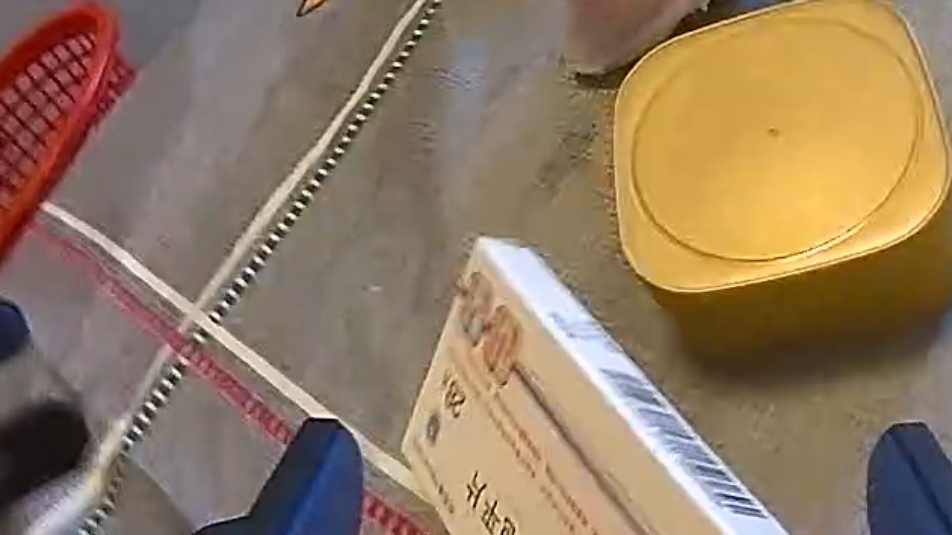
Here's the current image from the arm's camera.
<question>How wide does the hand have to open to take the gold square plastic container (inches)?</question>
<answer>2.5 in.</answer>
<question>What's the depth of the gold square plastic container in this frame (inches)?</question>
<answer>6.5 in.</answer>
